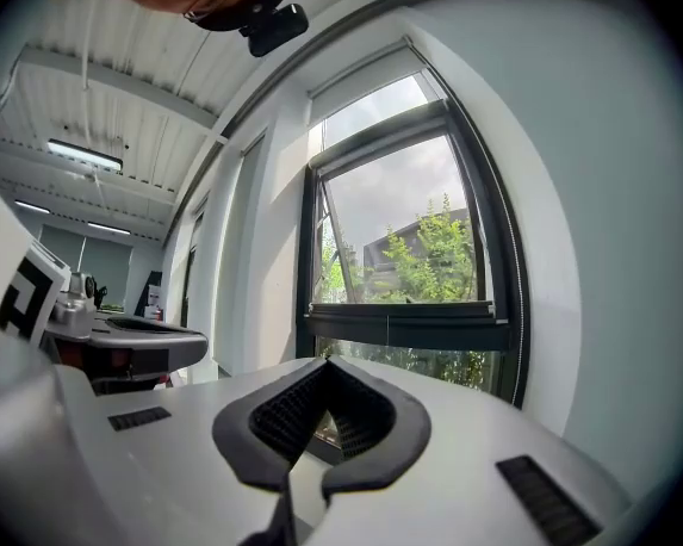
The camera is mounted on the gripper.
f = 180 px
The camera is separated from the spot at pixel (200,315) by 1094mm.
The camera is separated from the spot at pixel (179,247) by 2182mm.
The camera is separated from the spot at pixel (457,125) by 490mm.
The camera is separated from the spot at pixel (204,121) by 1132mm.
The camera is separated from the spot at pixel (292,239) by 764mm.
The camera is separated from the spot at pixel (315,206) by 843mm.
